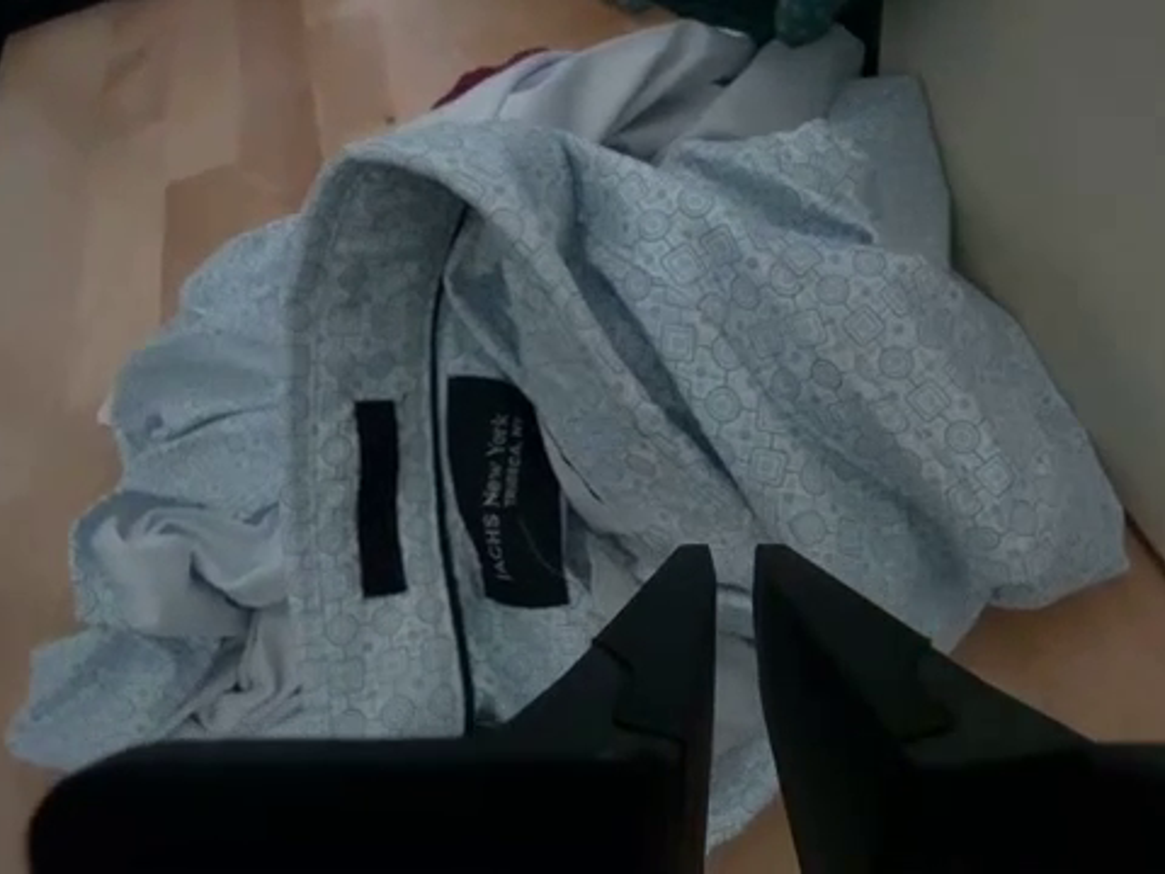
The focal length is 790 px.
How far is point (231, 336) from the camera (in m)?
0.265
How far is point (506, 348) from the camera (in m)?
0.212
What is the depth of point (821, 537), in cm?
17.3
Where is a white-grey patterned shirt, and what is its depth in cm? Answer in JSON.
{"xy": [603, 341], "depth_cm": 16.5}
